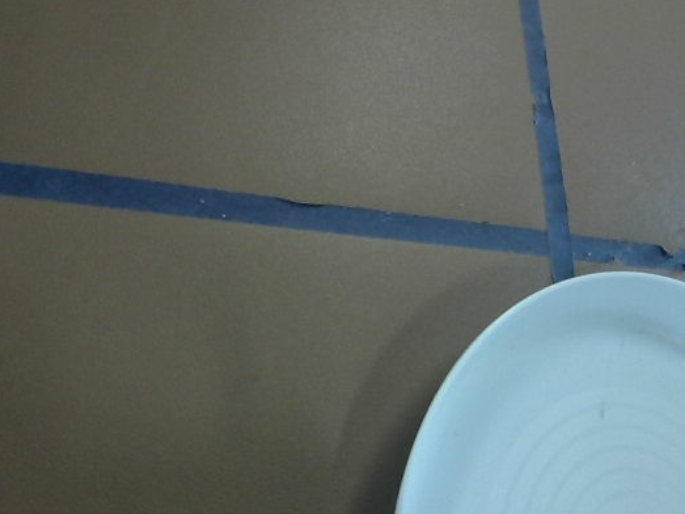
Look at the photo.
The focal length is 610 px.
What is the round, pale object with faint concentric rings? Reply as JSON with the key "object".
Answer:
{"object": "plate"}
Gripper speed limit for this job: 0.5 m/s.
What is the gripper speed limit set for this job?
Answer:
0.5 m/s
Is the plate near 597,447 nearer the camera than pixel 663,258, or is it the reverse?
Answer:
The plate near 597,447
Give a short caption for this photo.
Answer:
White plate on a brown surface with blue tape
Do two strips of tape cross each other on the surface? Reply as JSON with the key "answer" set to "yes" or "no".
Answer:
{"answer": "yes"}
